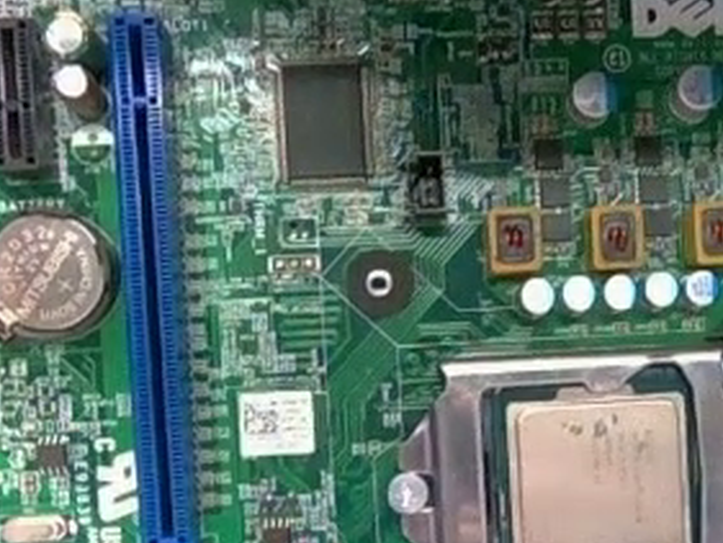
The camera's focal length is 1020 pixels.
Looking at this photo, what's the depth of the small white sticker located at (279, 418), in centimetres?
18.5 centimetres
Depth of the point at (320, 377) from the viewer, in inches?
7.3 inches
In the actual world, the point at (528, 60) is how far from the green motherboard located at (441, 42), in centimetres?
1.6 centimetres
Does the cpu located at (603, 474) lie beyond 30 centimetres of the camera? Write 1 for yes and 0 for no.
0
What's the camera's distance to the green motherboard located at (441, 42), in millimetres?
188 millimetres
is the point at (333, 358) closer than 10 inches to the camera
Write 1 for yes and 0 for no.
1
